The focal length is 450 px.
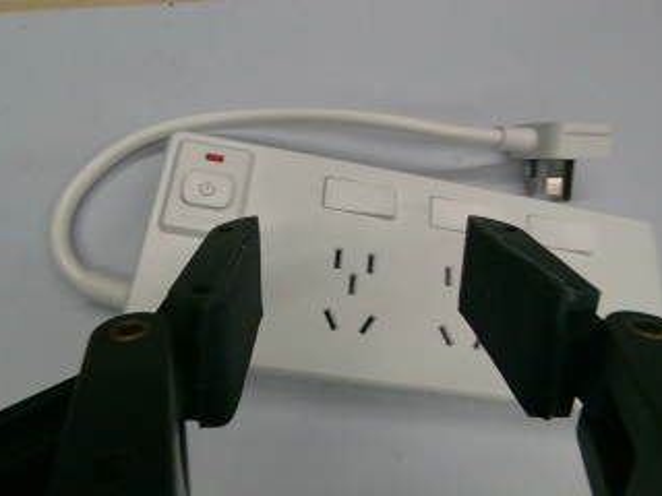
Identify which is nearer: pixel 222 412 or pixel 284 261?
pixel 222 412

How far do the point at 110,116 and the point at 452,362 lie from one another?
0.579ft

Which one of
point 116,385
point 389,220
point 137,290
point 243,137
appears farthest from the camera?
point 243,137

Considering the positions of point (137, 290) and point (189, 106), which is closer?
point (137, 290)

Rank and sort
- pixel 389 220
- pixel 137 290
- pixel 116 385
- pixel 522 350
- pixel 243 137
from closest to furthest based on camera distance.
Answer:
pixel 116 385
pixel 522 350
pixel 137 290
pixel 389 220
pixel 243 137

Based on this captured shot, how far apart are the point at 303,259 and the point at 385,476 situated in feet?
0.291

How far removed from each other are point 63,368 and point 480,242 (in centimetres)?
15.1

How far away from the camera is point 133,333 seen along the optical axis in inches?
2.85

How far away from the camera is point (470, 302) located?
11.0 cm

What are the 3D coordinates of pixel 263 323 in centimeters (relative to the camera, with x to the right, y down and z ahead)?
(-2.3, 2.6, 15.7)

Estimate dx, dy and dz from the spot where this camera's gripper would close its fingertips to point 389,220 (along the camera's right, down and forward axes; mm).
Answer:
(13, -13, 66)

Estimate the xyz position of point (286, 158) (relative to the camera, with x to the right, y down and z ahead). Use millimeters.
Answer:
(-18, -36, 179)

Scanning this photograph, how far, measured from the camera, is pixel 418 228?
0.179m

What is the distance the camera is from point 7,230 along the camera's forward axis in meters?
0.174

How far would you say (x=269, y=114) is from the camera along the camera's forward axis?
0.626ft

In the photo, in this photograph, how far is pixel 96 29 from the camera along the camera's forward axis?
211 mm

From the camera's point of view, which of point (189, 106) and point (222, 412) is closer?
point (222, 412)

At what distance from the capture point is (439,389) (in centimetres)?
16.1

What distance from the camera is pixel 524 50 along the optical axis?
25.5 cm

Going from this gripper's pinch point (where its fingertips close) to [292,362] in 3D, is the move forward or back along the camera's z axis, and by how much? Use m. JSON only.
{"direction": "forward", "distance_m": 0.043}

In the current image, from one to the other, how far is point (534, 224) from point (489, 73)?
10.3 centimetres

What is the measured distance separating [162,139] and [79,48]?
64 mm

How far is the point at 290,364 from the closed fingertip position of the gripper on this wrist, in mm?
62

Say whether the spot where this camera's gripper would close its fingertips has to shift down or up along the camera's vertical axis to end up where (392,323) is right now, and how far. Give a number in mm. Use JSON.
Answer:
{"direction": "down", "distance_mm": 26}

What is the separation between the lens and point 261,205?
170mm

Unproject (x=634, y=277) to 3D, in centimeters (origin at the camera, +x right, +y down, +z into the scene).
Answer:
(12.9, 1.3, 18.9)

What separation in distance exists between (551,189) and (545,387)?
156 mm
